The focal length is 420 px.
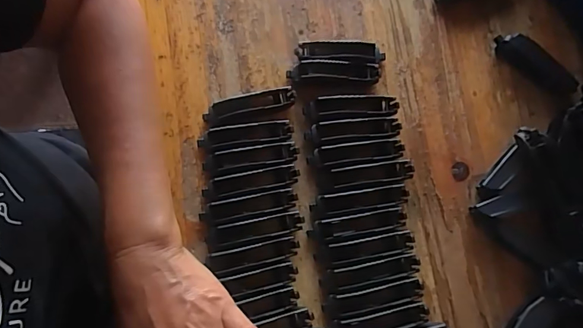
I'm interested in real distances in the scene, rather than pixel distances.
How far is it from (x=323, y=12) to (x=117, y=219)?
0.244 meters

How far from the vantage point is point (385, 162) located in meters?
0.340

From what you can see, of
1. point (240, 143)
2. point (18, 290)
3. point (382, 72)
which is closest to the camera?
point (18, 290)

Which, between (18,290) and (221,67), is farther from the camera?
(221,67)

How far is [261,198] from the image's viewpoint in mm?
327

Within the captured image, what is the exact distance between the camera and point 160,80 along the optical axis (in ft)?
1.147

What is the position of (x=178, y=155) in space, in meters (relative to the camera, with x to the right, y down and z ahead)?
(-0.093, -0.008, 0.342)

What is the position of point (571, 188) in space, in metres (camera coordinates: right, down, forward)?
(0.215, 0.019, 0.338)

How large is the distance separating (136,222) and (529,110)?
1.089 feet

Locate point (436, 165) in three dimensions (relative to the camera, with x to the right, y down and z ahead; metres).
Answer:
(0.120, 0.001, 0.358)

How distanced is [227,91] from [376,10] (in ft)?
0.497

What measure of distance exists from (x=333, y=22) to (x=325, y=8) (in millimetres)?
15

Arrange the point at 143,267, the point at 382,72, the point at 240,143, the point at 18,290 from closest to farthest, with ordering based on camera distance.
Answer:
the point at 18,290
the point at 143,267
the point at 240,143
the point at 382,72

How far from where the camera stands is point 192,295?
287 mm

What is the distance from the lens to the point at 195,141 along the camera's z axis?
341 millimetres

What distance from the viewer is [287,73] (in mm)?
356

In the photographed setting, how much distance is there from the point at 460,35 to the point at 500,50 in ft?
0.115

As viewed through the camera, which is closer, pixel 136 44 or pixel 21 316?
pixel 21 316

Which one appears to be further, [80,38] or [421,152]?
[421,152]

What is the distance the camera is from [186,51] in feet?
1.165

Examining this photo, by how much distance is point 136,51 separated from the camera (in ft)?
0.990

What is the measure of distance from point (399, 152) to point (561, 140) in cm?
12.8

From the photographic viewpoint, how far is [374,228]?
0.330 m
